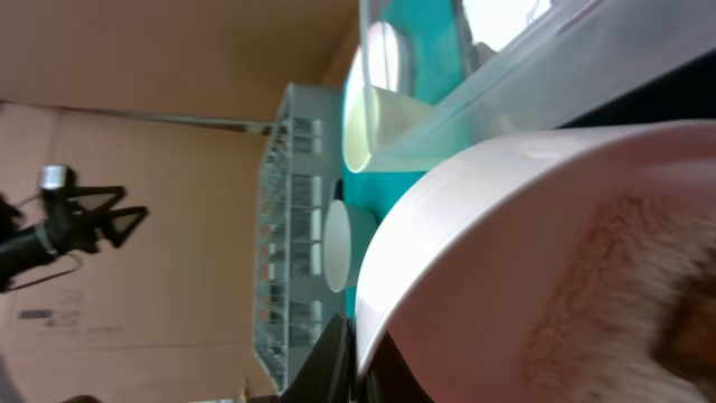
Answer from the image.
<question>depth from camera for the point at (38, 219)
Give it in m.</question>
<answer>0.511m</answer>
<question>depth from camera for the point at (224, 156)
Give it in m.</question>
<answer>1.129m</answer>
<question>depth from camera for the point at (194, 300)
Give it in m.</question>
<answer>1.027m</answer>
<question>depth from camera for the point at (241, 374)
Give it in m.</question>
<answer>1.025m</answer>
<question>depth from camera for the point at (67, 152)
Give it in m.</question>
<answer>0.951m</answer>
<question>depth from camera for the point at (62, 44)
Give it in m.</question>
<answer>0.713m</answer>
